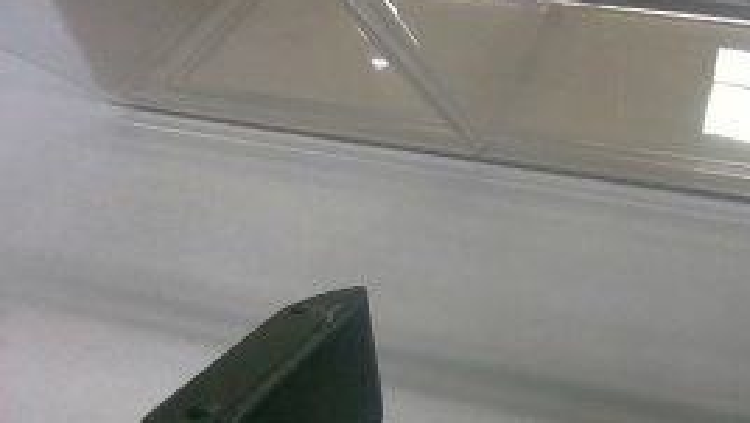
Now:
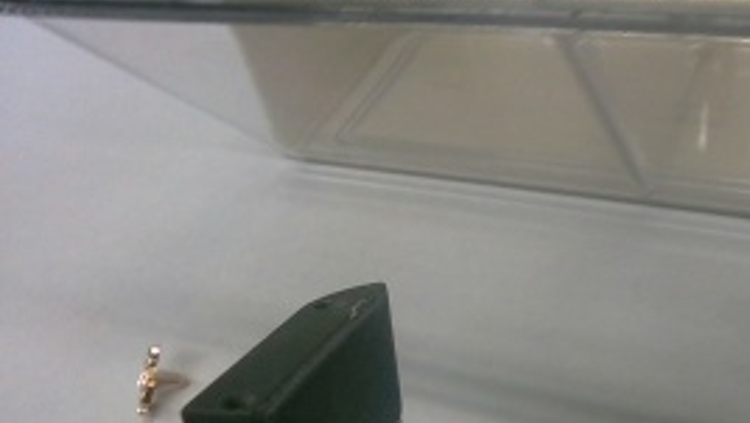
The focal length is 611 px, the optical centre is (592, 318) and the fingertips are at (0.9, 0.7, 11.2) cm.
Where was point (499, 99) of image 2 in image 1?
[338, 51]
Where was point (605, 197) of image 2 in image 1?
[438, 153]
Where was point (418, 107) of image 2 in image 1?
[256, 57]
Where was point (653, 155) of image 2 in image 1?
[489, 113]
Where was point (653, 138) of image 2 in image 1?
[489, 96]
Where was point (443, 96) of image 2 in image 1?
[281, 46]
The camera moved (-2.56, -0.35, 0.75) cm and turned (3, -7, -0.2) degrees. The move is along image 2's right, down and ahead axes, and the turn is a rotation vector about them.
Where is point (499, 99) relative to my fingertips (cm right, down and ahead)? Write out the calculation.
Same point in image 1: (338, 51)
Lens distortion: small
Corrected for the turn = (338, 51) rotated by (-3, 7, 0.2) degrees = (427, 98)
Disparity in x = 427 − 499 = -72 px
Pixels from centre = 427 − 592 = -165 px
Depth = (focal length × move right − pixels from centre × move ahead) / disparity = (611 × (-2.56) − (-165) × 0.75) / (-72) = (-1564.16 − (-123.75)) / (-72) = -1440.41 / (-72) = 20.0 cm
Right of the camera = (x − centre x) × depth / focal length = (499 − 592) × 20.0 / 611 = -3.0 cm
Down from the camera = (y − centre y) × depth / focal length = (99 − 318) × 20.0 / 611 = -7.2 cm
From the fingertips = (right, down, depth) − fingertips = (-3.0, -7.2, 20.0) − (0.9, 0.7, 11.2) = (-3.9, -7.9, 8.8) cm
Would closing now pinch that exact spot? no
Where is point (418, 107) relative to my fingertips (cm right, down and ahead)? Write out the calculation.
Same point in image 1: (256, 57)
Lens distortion: small
Corrected for the turn = (256, 57) rotated by (-3, 7, 0.2) degrees = (354, 106)
Disparity in x = 354 − 418 = -64 px
Pixels from centre = 354 − 592 = -238 px
Depth = (focal length × move right − pixels from centre × move ahead) / disparity = (611 × (-2.56) − (-238) × 0.75) / (-64) = (-1564.16 − (-178.5)) / (-64) = -1385.66 / (-64) = 21.7 cm
Right of the camera = (x − centre x) × depth / focal length = (418 − 592) × 21.7 / 611 = -6.2 cm
Down from the camera = (y − centre y) × depth / focal length = (107 − 318) × 21.7 / 611 = -7.5 cm
From the fingertips = (right, down, depth) − fingertips = (-6.2, -7.5, 21.7) − (0.9, 0.7, 11.2) = (-7.1, -8.2, 10.5) cm
Would closing now pinch that exact spot? no
